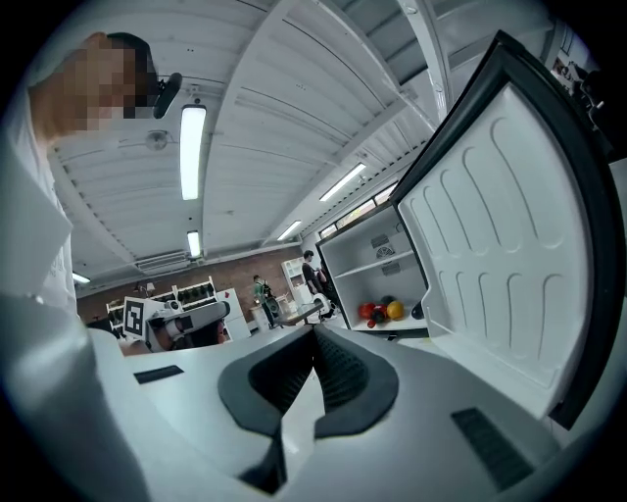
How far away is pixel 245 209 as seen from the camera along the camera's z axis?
2943 mm

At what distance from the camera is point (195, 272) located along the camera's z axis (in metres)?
3.603

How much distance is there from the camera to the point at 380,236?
2.163 feet

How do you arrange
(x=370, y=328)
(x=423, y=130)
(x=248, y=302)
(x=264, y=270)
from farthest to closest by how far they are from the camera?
(x=264, y=270) > (x=248, y=302) > (x=423, y=130) > (x=370, y=328)

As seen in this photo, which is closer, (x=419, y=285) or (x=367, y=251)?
(x=419, y=285)

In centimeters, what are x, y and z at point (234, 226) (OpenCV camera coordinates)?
(-200.4, -60.6, 343.1)

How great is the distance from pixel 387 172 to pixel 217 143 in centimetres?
372.7

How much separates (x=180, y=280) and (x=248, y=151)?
3958 millimetres

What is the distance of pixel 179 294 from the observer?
2933 mm

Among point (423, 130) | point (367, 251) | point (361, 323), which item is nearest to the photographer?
point (361, 323)

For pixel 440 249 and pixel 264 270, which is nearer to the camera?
pixel 440 249

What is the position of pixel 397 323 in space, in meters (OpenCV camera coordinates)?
(0.317, 0.276, 0.492)

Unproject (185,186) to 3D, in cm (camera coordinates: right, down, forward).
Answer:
(-143.2, -71.6, 126.1)

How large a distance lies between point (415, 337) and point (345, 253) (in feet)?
1.596

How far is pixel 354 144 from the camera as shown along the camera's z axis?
2.071 metres

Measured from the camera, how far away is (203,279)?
3.657 m

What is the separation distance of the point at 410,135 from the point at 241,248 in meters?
5.343

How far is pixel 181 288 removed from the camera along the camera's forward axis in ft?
10.644

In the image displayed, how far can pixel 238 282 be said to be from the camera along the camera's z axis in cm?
414.0

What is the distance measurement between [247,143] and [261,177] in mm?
743

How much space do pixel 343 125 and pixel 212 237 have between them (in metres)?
3.825

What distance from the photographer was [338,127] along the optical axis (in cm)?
178.2

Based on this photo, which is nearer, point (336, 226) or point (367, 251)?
point (367, 251)
